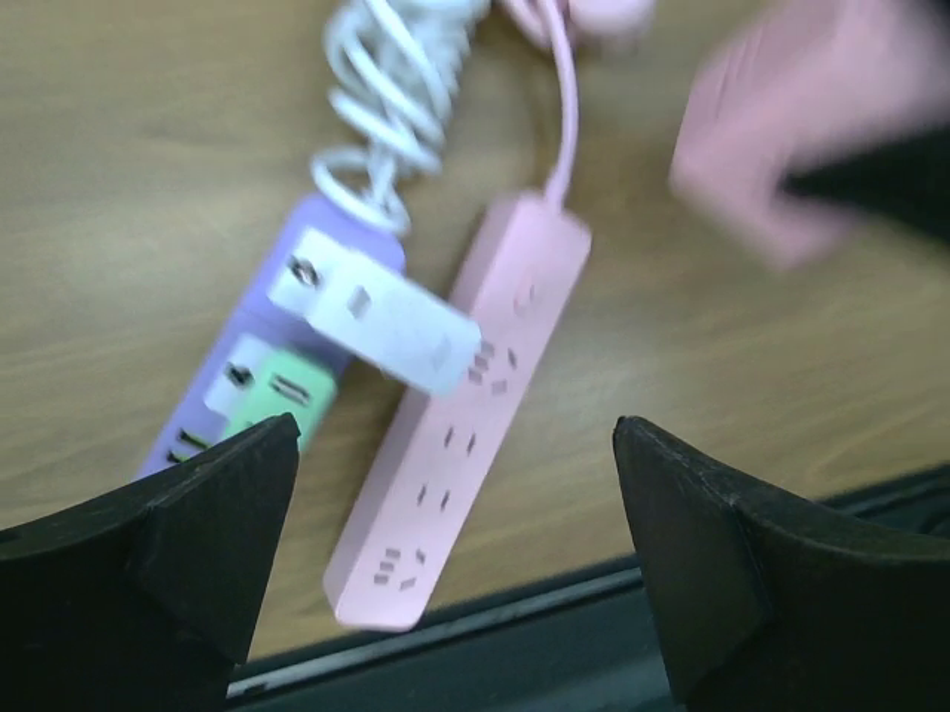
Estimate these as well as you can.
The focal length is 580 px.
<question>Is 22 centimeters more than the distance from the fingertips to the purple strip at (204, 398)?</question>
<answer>Yes.</answer>
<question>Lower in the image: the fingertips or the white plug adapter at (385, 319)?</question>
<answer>The fingertips.</answer>
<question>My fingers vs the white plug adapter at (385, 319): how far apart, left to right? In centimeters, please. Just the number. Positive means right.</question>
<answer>-2.5</answer>
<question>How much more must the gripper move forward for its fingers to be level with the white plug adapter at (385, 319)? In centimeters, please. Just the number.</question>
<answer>5.0</answer>
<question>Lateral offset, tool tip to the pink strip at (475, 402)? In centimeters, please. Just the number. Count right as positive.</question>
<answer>+0.5</answer>
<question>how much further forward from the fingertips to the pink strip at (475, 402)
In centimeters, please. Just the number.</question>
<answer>6.6</answer>
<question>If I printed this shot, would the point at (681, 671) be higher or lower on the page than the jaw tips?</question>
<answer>Lower.</answer>
